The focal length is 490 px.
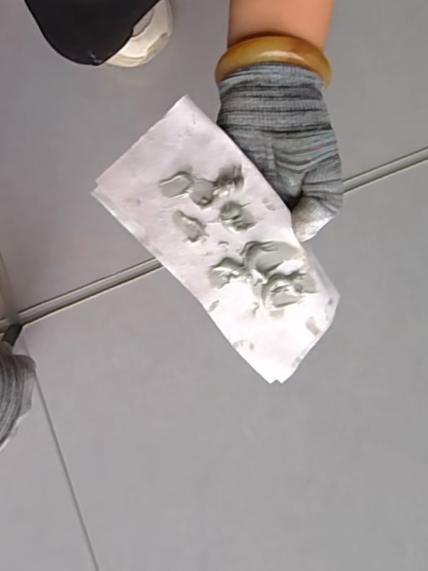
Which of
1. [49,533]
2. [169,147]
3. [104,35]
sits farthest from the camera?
[49,533]

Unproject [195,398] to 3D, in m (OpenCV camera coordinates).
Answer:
(-0.019, 0.096, 0.442)

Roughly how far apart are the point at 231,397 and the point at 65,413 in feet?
0.480

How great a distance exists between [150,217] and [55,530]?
0.292m

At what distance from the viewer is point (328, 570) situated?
0.428m

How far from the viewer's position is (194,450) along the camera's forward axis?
43.8cm

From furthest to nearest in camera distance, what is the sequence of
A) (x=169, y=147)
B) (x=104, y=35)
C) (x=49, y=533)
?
(x=49, y=533) > (x=104, y=35) > (x=169, y=147)

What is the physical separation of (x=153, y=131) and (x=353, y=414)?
300 mm

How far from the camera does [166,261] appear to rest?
0.296m

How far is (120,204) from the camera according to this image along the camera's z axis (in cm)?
29.3

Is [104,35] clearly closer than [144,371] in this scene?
Yes

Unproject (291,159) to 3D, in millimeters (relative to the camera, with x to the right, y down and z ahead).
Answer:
(46, -79, 298)

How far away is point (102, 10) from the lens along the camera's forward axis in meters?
0.309

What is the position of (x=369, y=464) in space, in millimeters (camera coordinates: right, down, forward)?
(128, 147, 442)

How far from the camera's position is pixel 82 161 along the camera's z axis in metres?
0.469

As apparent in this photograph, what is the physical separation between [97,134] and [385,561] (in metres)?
0.452

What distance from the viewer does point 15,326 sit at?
1.438 ft

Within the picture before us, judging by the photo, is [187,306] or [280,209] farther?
[187,306]

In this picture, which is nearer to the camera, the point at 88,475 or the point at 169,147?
the point at 169,147

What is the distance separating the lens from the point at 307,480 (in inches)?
17.24

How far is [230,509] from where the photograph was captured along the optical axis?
1.420 feet

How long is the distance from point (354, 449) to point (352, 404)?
3.6cm

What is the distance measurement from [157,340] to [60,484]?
0.144m
